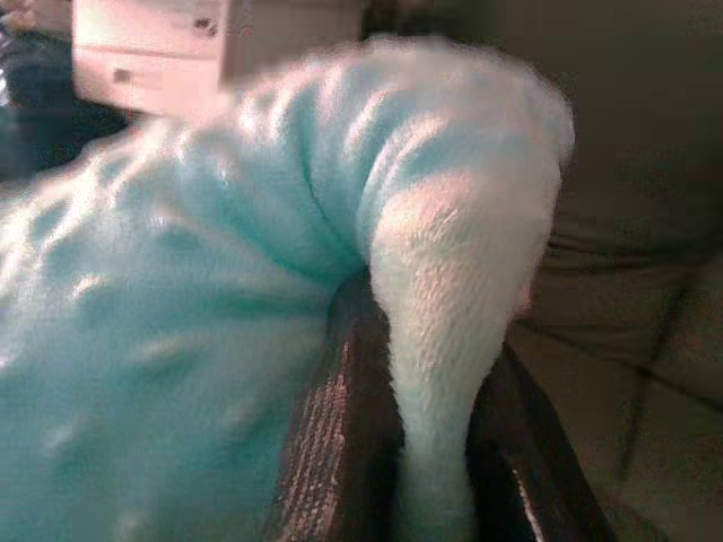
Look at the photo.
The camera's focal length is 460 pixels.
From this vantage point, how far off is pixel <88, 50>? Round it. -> 76 centimeters
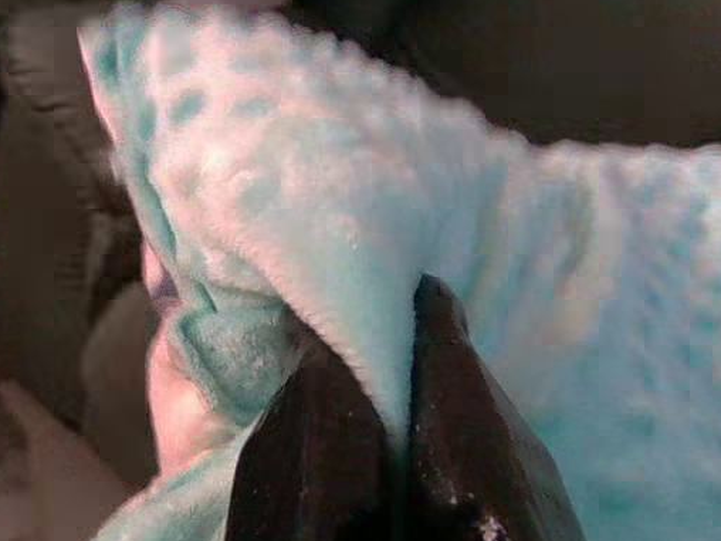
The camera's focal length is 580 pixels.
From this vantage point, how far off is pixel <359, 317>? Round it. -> 7 centimeters
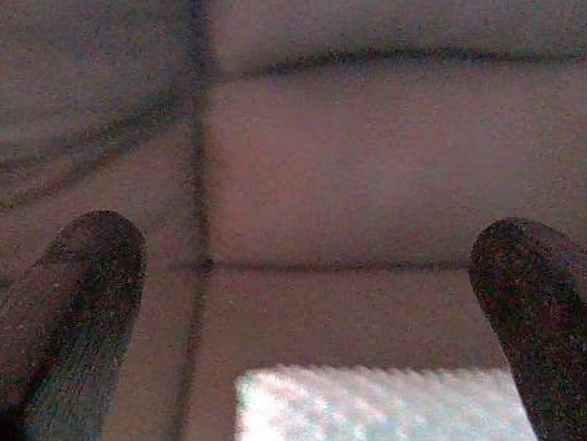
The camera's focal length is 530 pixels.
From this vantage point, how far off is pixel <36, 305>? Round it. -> 7 centimeters
